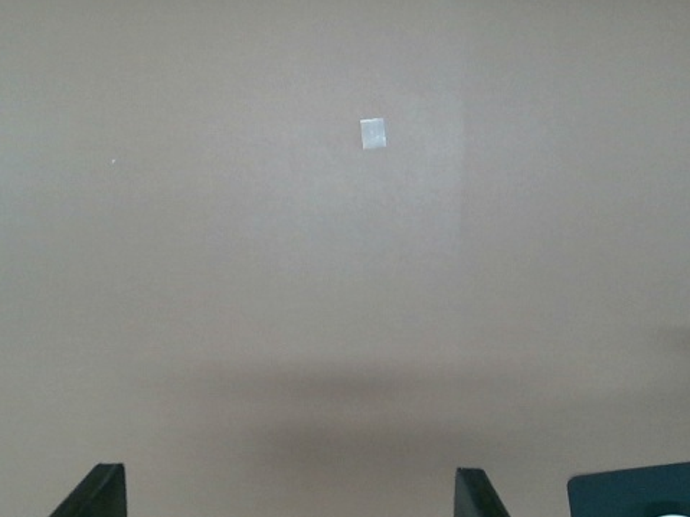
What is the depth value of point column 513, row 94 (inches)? 22.4 inches
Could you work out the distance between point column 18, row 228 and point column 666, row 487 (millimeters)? 737 millimeters
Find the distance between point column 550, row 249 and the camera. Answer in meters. 0.572 meters
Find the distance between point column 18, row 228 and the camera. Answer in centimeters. 59.9 centimeters
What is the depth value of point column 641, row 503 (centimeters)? 57.2 centimeters
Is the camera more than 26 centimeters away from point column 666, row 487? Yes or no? Yes
